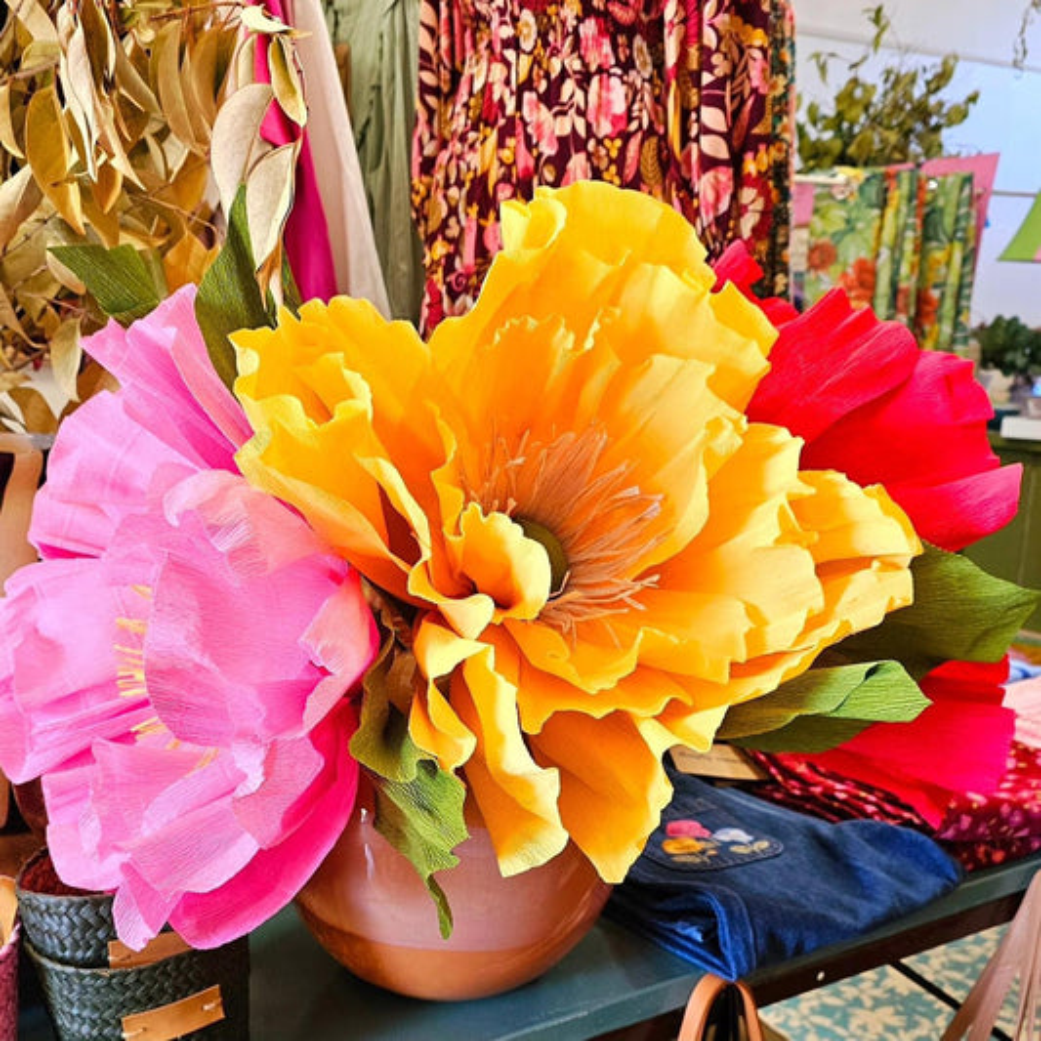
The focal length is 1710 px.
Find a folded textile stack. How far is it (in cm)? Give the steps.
Pixel: (768, 877)
Edges: (616, 889), (959, 874)
Apparent size = √((959 - 616)² + (889 - 874)²) = 343 px
True size ≈ 32.4 cm
Depth = focal length × true size / apparent size = 1710 × 32.4 / 343 = 161.5 cm
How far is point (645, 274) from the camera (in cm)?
111.8
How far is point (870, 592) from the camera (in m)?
1.101
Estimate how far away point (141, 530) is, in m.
1.067
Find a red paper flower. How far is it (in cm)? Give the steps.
Pixel: (934, 487)
Edges: (840, 291), (969, 788)
Apparent size = √((969 - 840)² + (788 - 291)²) = 513 px
True size ≈ 36.7 cm
Depth = focal length × true size / apparent size = 1710 × 36.7 / 513 = 122.3 cm
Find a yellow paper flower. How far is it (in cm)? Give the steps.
Pixel: (575, 512)
Edges: (358, 301), (709, 741)
Apparent size = √((709 - 358)² + (741 - 301)²) = 563 px
True size ≈ 36.4 cm
Depth = focal length × true size / apparent size = 1710 × 36.4 / 563 = 110.6 cm
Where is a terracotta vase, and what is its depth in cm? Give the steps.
Pixel: (481, 909)
Edges: (297, 905), (594, 920)
Apparent size = √((594 - 297)² + (920 - 905)²) = 297 px
True size ≈ 22.0 cm
Depth = focal length × true size / apparent size = 1710 × 22.0 / 297 = 126.7 cm
